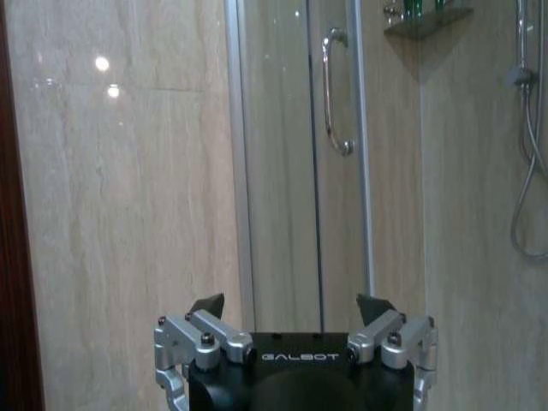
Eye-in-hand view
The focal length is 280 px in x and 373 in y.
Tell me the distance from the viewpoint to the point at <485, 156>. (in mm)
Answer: 1013mm
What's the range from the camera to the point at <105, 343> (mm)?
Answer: 737mm
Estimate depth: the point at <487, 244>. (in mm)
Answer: 1026mm
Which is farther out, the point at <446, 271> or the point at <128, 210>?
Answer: the point at <446, 271>
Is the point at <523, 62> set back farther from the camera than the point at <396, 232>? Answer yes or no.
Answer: no
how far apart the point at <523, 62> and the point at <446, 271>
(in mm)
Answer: 631mm
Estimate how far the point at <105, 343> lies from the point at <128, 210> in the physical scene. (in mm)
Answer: 276mm
